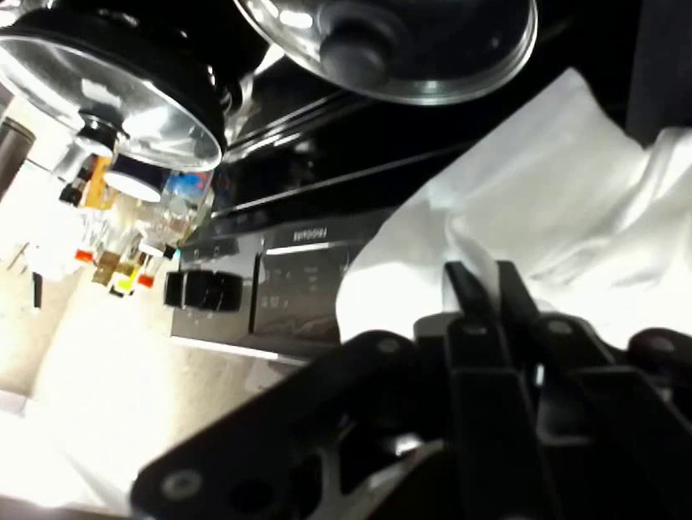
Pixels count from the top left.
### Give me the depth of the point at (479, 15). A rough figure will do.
About 14 inches from the camera.

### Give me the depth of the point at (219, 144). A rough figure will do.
About 27 inches from the camera.

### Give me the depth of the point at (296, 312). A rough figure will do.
About 24 inches from the camera.

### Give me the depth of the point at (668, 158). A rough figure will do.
About 7 inches from the camera.

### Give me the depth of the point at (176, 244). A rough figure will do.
About 38 inches from the camera.

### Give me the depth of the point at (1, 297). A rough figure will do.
About 181 inches from the camera.

